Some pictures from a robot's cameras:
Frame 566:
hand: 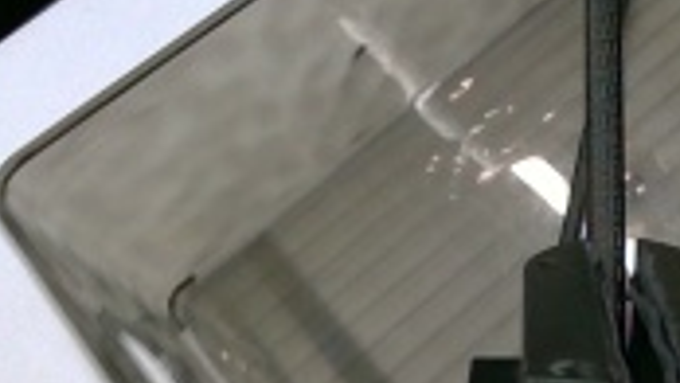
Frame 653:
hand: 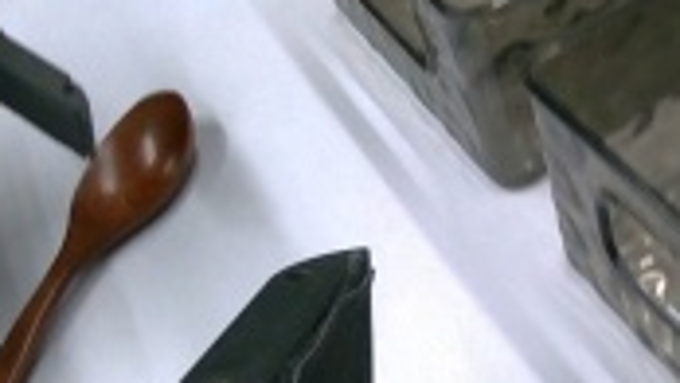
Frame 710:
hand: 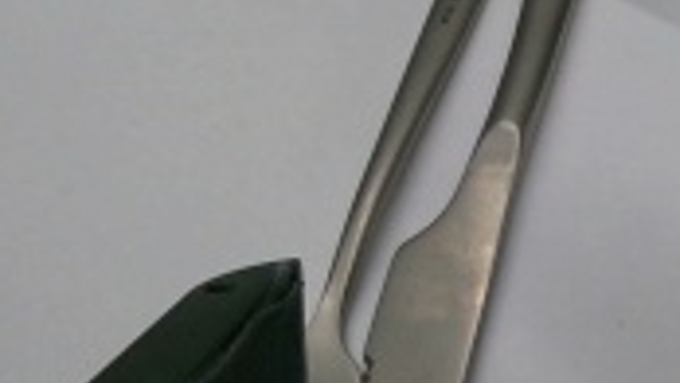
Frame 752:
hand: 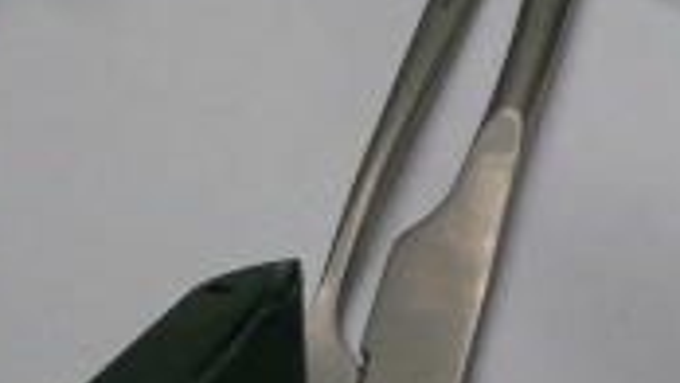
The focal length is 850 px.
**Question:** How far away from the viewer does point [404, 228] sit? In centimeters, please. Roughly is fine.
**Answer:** 17 cm

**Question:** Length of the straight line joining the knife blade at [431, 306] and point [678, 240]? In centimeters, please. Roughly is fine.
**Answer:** 5 cm

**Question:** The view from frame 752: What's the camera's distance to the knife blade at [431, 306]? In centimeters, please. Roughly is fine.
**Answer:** 16 cm

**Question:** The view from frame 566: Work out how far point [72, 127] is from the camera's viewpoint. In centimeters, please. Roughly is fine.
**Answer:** 22 cm

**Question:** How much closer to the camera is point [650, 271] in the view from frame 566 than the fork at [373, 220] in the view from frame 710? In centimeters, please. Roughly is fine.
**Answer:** 9 cm

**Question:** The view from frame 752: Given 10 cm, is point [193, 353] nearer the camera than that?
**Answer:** yes

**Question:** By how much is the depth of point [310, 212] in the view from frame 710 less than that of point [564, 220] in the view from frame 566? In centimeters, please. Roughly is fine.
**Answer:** 6 cm

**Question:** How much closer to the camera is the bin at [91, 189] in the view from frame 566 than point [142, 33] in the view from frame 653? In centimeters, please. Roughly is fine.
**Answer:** 20 cm

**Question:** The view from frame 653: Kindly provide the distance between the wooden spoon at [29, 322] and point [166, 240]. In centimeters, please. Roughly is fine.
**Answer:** 5 cm

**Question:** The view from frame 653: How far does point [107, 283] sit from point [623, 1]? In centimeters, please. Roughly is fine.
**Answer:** 20 cm

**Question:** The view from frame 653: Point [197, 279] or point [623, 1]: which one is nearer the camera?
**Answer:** point [623, 1]

